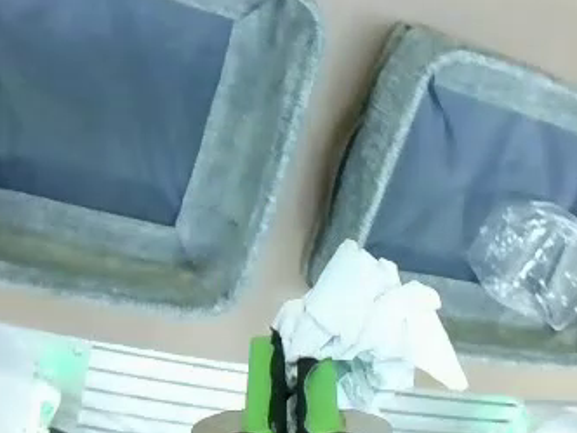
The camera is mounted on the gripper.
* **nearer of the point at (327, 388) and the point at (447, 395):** The point at (327, 388)
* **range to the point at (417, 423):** 818 mm
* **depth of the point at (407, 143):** 479 mm
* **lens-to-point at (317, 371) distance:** 136 mm
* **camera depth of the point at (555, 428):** 854 mm
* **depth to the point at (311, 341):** 142 mm
